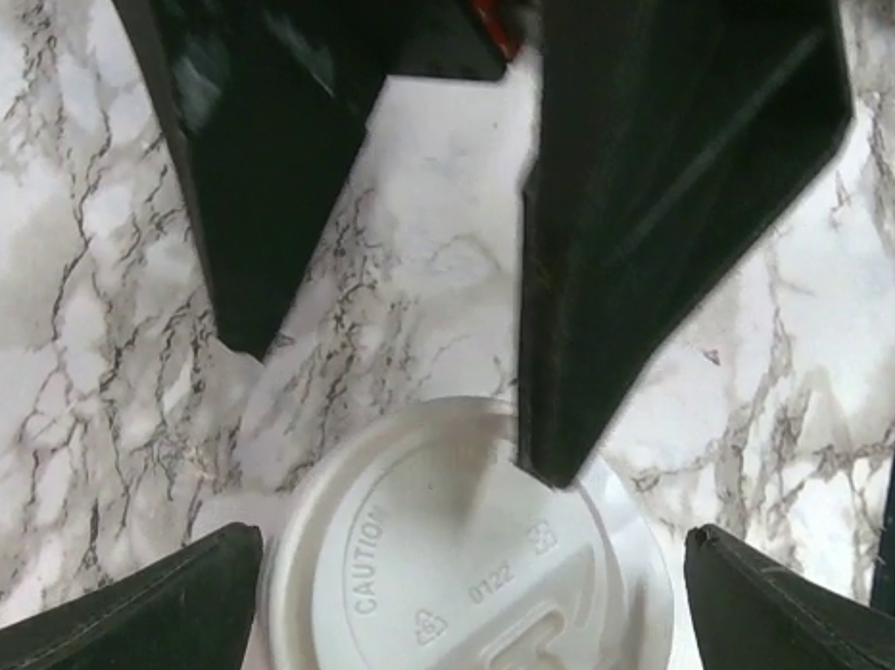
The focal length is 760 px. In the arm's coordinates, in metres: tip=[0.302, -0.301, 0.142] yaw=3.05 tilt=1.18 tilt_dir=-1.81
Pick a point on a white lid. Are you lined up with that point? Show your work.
White lid: pixel (469, 617)
Going straight down, the gripper lands at: (467, 544)
Offset right in the image ≈ 0.001 m
Offset up in the image ≈ -0.014 m
Image right, in the arm's axes = (cos(yaw), sin(yaw)) = (cos(3.05), sin(3.05)) = (-0.996, 0.091)
Image up, in the arm's axes = (-sin(yaw), cos(yaw)) = (-0.091, -0.996)
Move = offset right · image right + offset up · image up = 0.001 · (-0.996, 0.091) + (-0.014) · (-0.091, -0.996) = (0.000, 0.014) m
Goal = tip + move = (0.302, -0.301) + (0.000, 0.014) = (0.302, -0.287) m
Length of the move = √(0.000² + 0.014²) = 0.014 m
Lined up (within 0.02 m)? 0.014 < 0.02, so yes
